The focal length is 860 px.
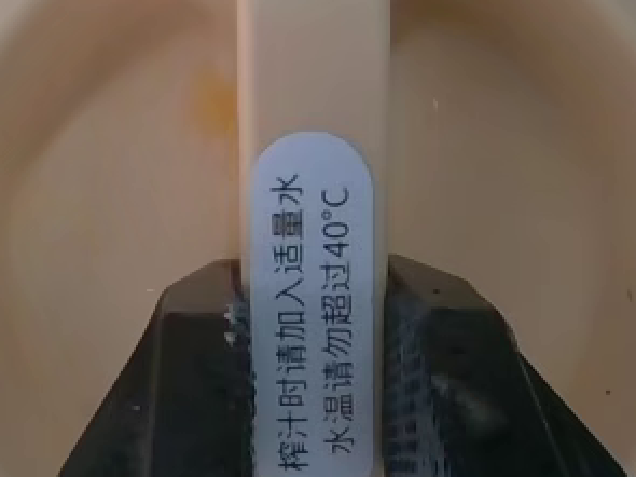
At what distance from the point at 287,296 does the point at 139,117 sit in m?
0.036

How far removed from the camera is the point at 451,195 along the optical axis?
0.112 m

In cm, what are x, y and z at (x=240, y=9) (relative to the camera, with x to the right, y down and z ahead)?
(-0.9, -2.5, 9.2)

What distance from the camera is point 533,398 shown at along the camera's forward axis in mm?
73

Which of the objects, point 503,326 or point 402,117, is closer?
point 503,326

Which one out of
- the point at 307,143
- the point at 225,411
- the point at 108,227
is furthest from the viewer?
the point at 108,227

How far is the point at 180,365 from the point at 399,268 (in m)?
0.030

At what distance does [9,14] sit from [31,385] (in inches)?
1.88

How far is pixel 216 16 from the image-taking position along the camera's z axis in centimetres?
10.3

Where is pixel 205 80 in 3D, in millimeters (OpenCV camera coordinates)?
(-15, -20, 109)

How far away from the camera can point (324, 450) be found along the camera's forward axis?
92 mm

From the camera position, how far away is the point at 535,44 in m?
0.109

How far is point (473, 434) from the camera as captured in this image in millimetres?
69

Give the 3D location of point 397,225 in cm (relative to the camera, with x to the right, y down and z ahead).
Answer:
(1.0, -0.2, 11.1)

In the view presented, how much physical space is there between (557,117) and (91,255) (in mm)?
63

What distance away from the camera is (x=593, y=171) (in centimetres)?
11.3

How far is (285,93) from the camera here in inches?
3.56

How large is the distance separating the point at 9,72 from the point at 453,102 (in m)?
0.055

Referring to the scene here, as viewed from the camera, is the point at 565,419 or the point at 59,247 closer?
the point at 565,419

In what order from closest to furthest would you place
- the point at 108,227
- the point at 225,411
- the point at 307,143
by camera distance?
the point at 225,411 < the point at 307,143 < the point at 108,227

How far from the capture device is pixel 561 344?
0.113 metres
